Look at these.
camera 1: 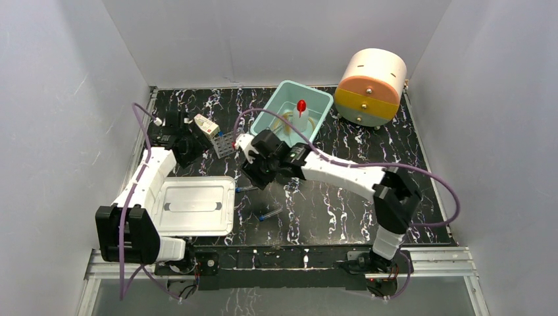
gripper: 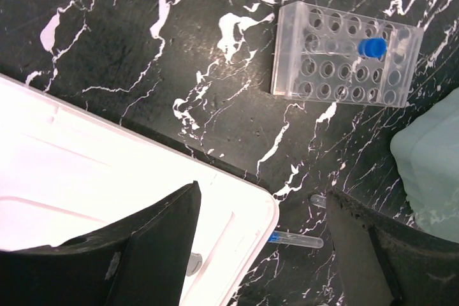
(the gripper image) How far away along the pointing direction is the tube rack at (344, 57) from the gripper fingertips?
about 5.4 inches
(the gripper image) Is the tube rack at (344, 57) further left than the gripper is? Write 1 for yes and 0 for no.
0
